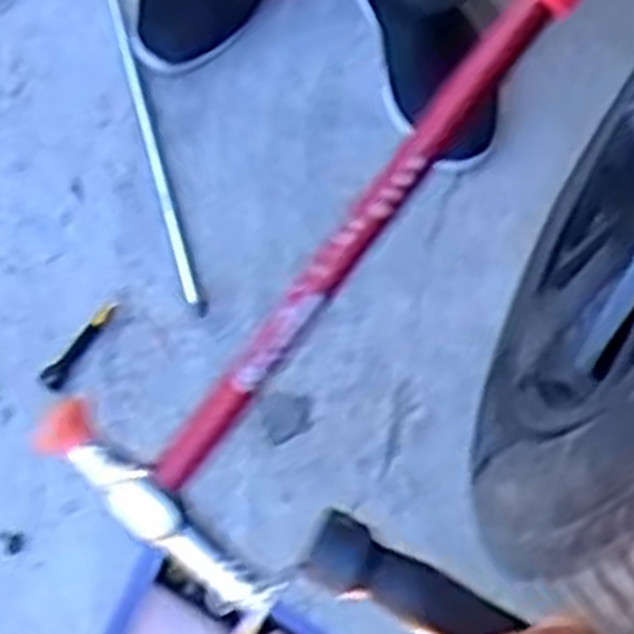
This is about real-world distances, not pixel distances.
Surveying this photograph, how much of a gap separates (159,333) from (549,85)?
0.421 metres

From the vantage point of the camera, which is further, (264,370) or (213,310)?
(213,310)

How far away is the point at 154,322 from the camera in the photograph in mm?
960

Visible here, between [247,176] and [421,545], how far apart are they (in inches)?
13.80

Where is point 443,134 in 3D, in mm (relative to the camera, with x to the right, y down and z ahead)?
(35, -51, 316)

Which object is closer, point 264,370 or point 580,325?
point 264,370

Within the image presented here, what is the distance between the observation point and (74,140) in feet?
3.238

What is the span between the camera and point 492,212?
1.030 metres

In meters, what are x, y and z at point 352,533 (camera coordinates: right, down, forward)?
(0.009, 0.059, 0.325)

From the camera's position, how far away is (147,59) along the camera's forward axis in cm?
102.2

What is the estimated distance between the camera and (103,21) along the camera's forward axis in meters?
1.027

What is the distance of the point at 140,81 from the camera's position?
39.86 inches

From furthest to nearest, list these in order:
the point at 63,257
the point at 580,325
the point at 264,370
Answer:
the point at 63,257
the point at 580,325
the point at 264,370

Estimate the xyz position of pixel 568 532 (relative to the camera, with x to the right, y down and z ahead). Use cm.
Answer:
(11.8, 10.1, 56.8)

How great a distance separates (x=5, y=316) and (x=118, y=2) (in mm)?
321

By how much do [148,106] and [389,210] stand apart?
0.730 meters

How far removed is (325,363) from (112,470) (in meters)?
0.656

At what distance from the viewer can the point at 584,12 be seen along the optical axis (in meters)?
1.049

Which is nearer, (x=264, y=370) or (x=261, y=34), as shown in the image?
(x=264, y=370)

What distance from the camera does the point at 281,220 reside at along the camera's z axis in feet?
3.309

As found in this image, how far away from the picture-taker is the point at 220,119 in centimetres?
102.6

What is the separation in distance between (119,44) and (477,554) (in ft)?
1.788

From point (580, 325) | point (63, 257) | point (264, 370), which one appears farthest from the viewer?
point (63, 257)
